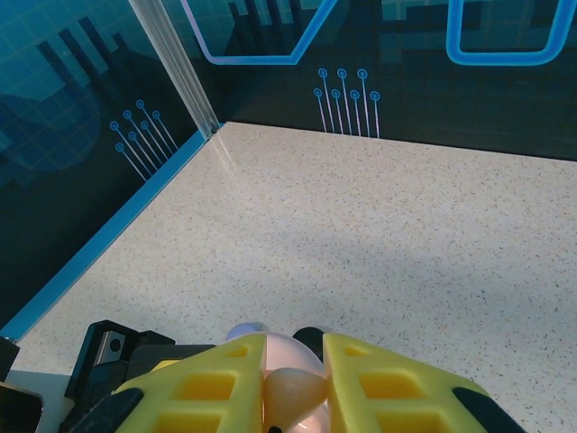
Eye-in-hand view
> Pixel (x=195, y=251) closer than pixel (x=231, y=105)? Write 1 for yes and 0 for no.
1
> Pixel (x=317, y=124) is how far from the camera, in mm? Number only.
711
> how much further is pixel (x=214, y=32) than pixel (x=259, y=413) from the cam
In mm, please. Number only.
599
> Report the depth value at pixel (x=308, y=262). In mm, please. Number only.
513
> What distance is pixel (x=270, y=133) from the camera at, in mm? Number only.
762
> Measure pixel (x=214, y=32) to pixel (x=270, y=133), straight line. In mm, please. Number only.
220
